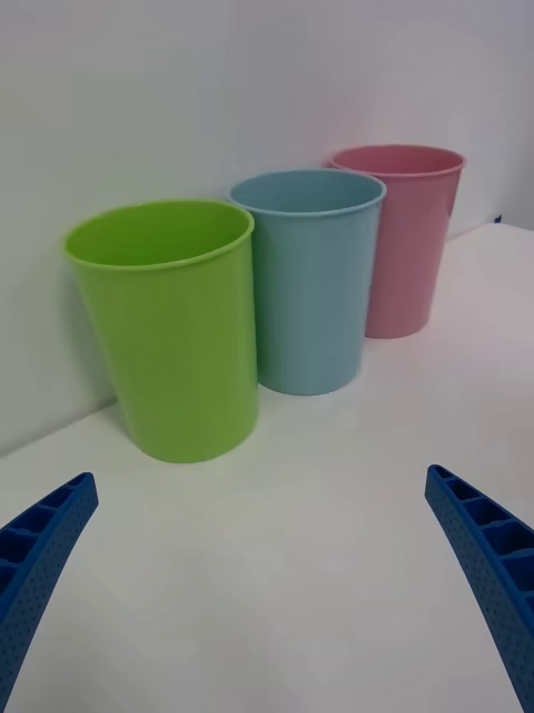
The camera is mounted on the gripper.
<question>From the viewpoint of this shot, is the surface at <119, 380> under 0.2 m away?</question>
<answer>No.</answer>
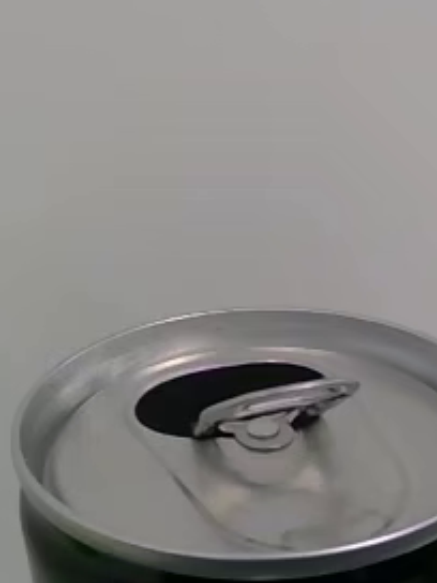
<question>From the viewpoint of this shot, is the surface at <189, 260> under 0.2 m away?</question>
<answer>No.</answer>
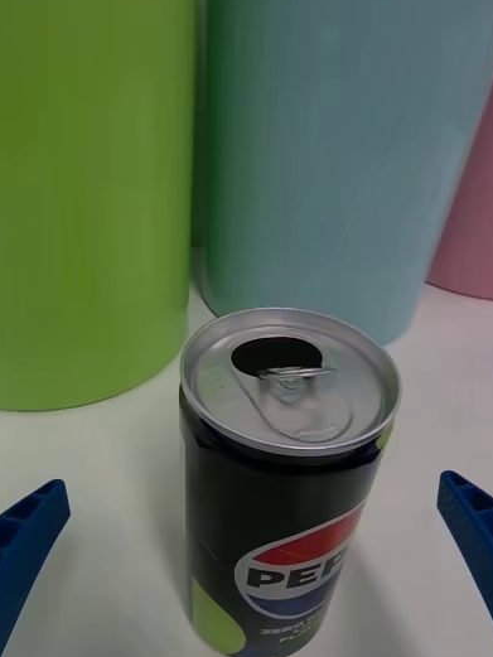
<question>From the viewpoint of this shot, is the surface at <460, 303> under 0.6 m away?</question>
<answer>Yes.</answer>
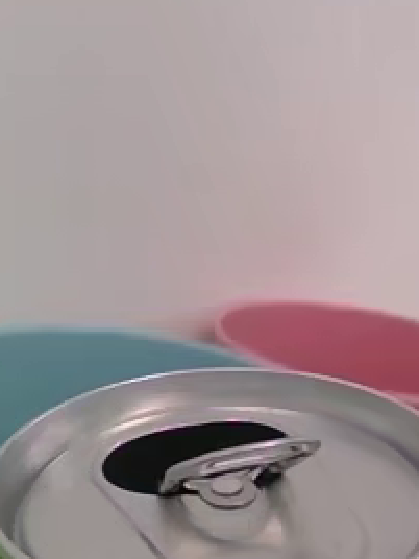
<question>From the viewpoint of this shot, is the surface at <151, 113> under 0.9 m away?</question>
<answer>Yes.</answer>
